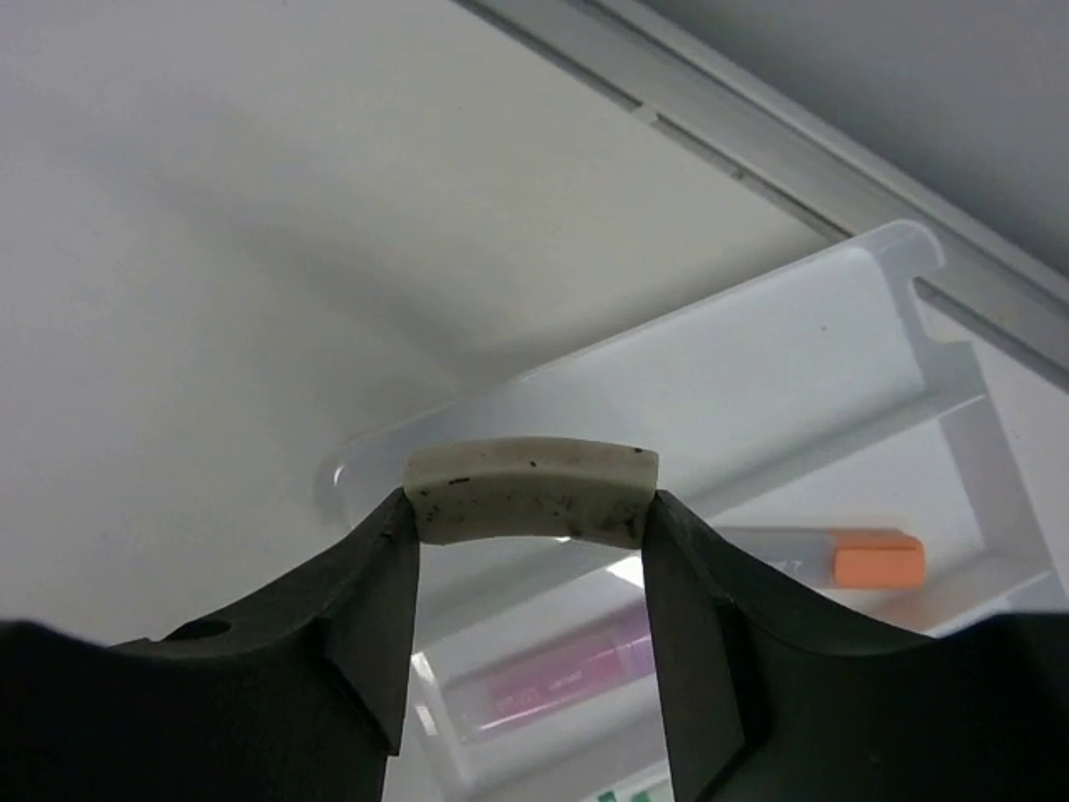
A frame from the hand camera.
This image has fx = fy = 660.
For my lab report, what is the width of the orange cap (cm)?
2.5 cm
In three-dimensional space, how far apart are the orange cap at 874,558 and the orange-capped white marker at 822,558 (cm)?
2.1 cm
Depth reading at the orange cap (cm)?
28.5 cm
